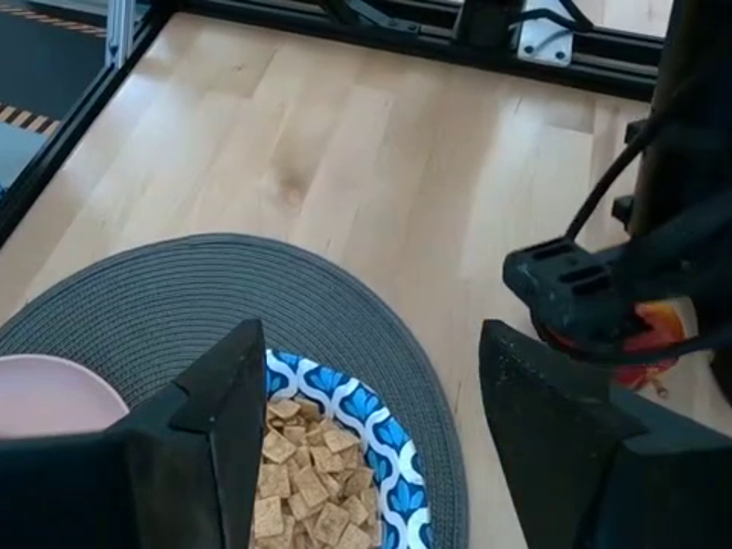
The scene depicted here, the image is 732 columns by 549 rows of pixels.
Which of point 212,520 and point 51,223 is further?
point 51,223

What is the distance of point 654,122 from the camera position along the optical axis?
233 millimetres

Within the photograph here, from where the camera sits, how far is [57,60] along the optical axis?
178.6cm

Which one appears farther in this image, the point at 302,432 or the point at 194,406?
the point at 302,432

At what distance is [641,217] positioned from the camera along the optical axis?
0.872 ft

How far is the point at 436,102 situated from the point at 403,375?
0.282 metres

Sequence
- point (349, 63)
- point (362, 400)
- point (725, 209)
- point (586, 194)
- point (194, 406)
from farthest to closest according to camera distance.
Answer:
point (349, 63)
point (586, 194)
point (362, 400)
point (725, 209)
point (194, 406)

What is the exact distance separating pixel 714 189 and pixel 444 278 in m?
0.201

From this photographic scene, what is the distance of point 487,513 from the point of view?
1.056 feet

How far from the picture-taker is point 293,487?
0.932ft

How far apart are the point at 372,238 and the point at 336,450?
182 millimetres

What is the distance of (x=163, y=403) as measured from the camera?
0.068m

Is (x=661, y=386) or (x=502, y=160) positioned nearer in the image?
(x=661, y=386)

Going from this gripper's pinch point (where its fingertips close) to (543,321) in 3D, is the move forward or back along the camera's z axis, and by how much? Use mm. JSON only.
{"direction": "forward", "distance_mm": 139}

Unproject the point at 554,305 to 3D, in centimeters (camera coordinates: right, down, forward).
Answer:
(8.7, 1.5, 23.8)

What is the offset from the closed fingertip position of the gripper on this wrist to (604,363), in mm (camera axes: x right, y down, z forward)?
(106, 23, 124)

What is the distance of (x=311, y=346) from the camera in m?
0.363

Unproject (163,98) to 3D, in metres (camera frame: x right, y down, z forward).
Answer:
(-0.205, -0.178, 0.482)

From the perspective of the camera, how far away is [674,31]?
21.3 cm

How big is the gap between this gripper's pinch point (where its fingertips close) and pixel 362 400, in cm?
20.4

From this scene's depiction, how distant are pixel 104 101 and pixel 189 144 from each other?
11.8 cm

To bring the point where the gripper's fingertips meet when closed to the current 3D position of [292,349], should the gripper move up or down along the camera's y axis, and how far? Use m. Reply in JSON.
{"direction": "down", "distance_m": 0.038}

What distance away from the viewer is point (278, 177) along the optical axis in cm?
44.0

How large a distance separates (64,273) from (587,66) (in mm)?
523

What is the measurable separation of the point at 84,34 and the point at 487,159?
2.057 metres

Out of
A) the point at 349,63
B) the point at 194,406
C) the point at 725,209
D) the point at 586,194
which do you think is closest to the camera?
the point at 194,406

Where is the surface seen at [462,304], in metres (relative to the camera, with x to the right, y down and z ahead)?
(0.074, 0.023, 0.390)
